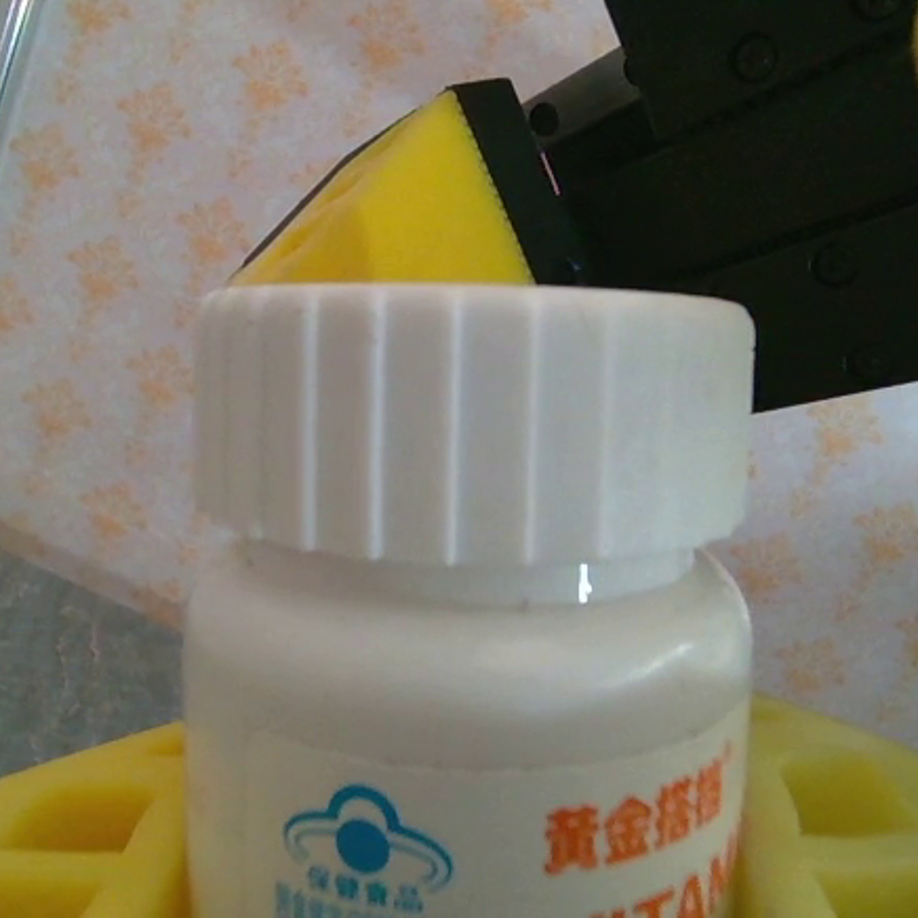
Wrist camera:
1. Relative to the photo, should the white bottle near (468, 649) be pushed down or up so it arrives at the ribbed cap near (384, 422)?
up
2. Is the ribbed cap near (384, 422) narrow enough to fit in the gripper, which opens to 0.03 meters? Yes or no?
yes
